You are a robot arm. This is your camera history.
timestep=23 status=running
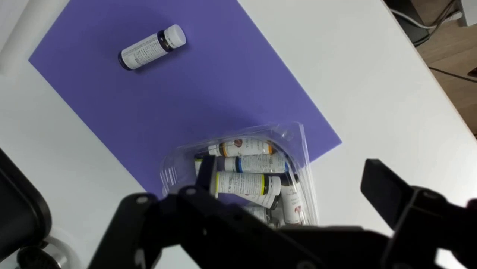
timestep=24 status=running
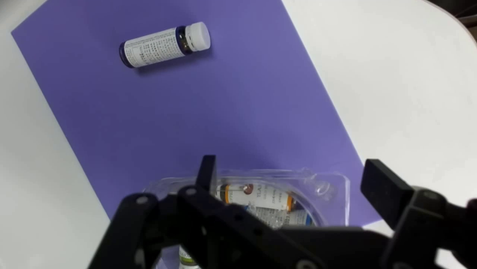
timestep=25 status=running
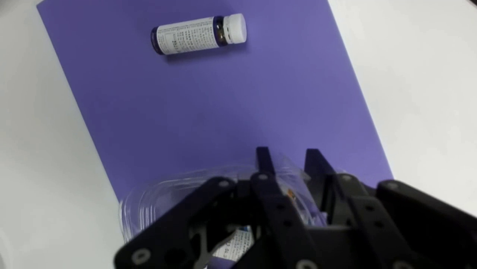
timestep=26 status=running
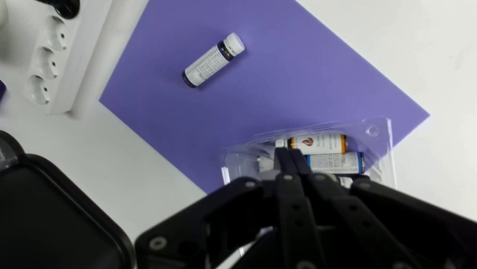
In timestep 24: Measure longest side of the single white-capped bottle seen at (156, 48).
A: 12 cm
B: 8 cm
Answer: B: 8 cm
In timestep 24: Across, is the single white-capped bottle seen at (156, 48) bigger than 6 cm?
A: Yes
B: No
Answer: B: No
